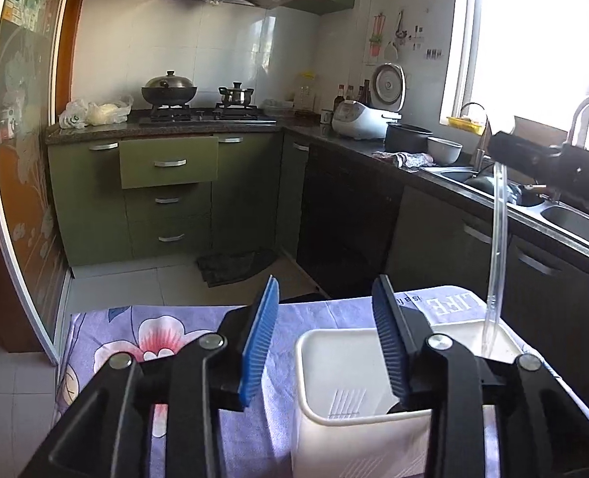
From the lens, the spot at (243, 114) is about 1642 mm away.
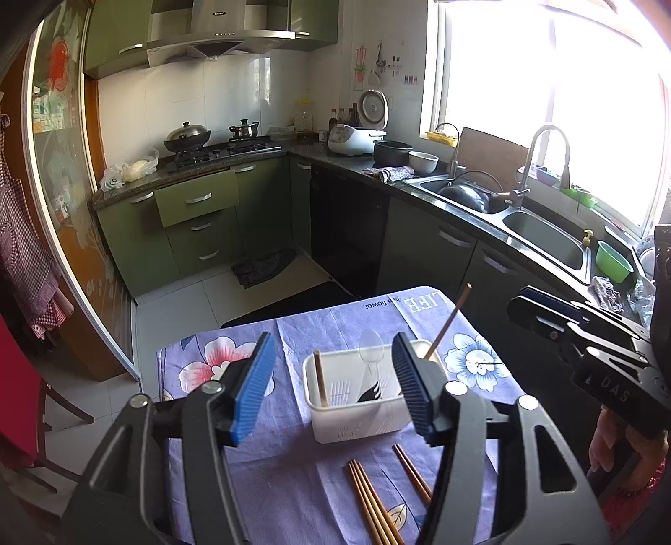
From the lens, the spot at (506, 337) is about 709 mm away.
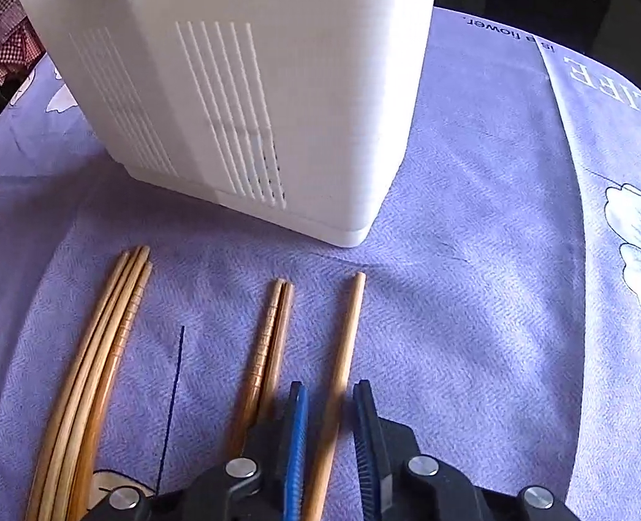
From the lens, the spot at (584, 241) is about 152 mm away.
